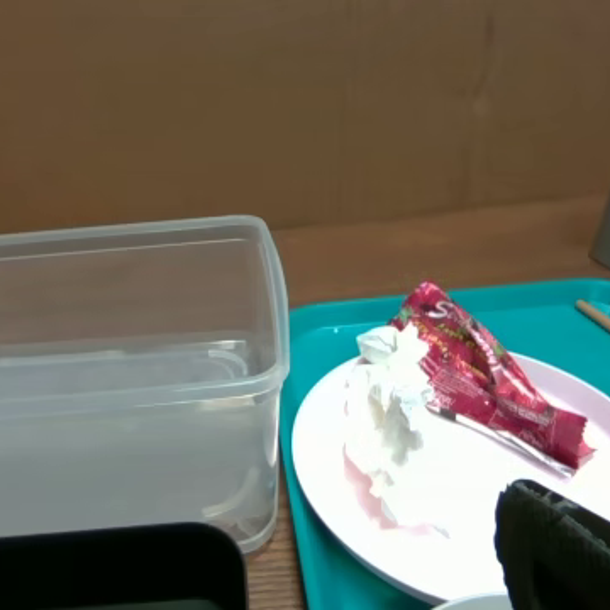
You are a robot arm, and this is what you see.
sideways move needed to align with the red snack wrapper? In centimeters, please. Answer in a sentence.
The left/right gap between the gripper fingers and the red snack wrapper measures 14.6cm right.
What's the forward offset of the red snack wrapper from the fingertips along the tool axis? In centimeters, please. Answer in a sentence.
Along the gripper's pointing direction, the red snack wrapper lies ahead of the fingertips by 19.7cm.
